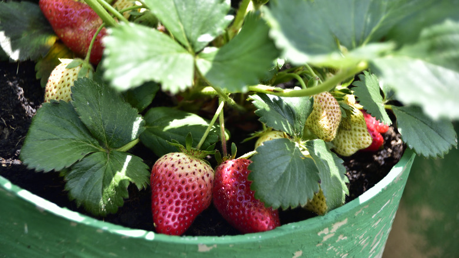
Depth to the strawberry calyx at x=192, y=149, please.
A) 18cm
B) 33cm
B)

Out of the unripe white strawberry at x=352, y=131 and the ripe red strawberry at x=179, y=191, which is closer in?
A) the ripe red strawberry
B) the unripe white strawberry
A)

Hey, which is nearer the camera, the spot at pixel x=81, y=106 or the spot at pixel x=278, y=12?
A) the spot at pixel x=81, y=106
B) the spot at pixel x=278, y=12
B)

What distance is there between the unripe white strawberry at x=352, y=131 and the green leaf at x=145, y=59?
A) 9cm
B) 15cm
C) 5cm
B)

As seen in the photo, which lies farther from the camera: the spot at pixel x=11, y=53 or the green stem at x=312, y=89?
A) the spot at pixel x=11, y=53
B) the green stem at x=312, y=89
A)

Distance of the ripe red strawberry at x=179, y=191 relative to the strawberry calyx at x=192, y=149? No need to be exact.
3cm

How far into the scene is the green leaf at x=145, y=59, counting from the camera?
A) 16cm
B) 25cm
B)

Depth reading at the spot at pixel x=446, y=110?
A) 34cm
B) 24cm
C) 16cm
B)

